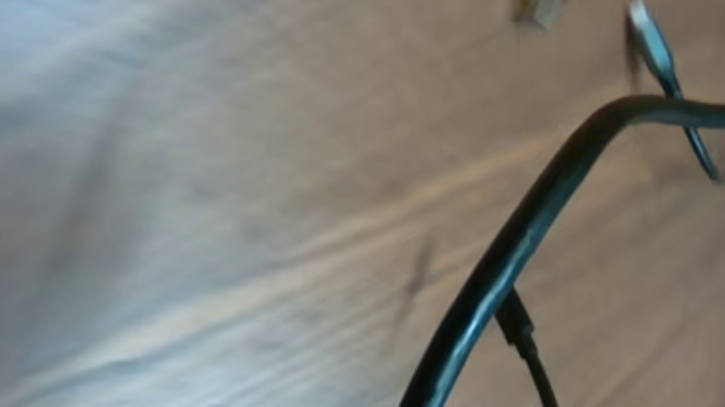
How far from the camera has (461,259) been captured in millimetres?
266

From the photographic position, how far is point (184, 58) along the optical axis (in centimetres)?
19.1

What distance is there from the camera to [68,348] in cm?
19.2

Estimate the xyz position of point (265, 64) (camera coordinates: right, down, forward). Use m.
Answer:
(-0.030, -0.043, 0.204)

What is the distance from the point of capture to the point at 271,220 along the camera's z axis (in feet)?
0.713

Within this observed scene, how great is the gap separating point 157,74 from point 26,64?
0.107 ft

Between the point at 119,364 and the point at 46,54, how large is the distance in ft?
0.307

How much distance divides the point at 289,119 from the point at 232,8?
37 mm

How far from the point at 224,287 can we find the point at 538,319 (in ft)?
0.526

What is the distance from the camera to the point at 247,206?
8.33 inches

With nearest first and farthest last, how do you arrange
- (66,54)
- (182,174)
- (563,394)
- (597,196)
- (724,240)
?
(66,54), (182,174), (597,196), (563,394), (724,240)

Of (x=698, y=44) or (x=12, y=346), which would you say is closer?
(x=12, y=346)

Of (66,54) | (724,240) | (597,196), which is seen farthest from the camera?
(724,240)

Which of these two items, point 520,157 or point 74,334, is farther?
point 520,157

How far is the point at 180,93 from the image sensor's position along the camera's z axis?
7.58 inches

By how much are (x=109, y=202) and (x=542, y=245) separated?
187mm

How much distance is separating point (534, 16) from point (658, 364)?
23.6 centimetres

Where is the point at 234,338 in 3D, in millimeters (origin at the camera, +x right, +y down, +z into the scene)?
(-44, 47, 220)

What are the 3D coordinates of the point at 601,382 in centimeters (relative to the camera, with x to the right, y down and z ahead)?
(13.3, 10.0, 34.5)

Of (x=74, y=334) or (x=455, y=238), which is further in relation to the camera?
(x=455, y=238)

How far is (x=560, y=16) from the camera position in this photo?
10.33 inches

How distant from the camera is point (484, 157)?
0.260 m

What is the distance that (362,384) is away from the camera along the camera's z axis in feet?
0.836
